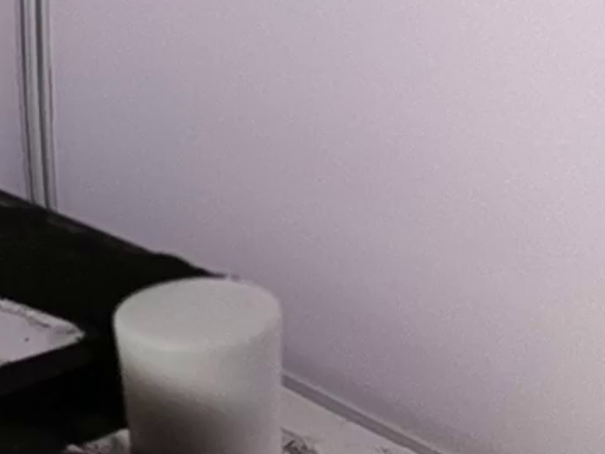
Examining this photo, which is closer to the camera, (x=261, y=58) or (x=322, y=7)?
(x=322, y=7)

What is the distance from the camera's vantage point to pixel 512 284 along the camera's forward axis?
0.48 metres

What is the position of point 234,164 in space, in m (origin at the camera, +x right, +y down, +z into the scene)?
(-0.068, -0.062, 0.586)

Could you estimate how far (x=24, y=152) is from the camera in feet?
2.31

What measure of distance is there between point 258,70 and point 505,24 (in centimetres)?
23.0

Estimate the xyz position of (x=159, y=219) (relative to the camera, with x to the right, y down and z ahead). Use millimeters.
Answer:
(-164, -10, 661)

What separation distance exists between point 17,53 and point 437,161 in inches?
20.21

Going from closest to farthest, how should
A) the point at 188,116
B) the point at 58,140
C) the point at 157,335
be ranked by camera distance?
the point at 157,335
the point at 188,116
the point at 58,140

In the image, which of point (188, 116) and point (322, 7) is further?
point (188, 116)

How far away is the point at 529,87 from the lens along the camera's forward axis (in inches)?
16.81

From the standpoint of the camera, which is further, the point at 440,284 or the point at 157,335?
the point at 440,284

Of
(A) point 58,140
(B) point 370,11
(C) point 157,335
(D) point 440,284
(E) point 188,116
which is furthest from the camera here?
(A) point 58,140

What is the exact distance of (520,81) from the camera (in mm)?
429

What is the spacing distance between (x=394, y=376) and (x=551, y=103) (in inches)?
11.88

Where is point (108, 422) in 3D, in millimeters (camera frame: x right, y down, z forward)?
(-23, 24, 66)

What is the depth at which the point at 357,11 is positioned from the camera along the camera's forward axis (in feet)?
1.55

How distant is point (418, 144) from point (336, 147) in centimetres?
7.7

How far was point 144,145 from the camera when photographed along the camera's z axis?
63.8 cm

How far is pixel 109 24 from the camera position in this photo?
0.60 metres

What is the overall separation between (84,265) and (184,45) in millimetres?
546

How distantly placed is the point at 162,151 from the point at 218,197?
8.5 centimetres

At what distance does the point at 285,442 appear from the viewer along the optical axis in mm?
538

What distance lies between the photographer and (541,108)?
42.8cm
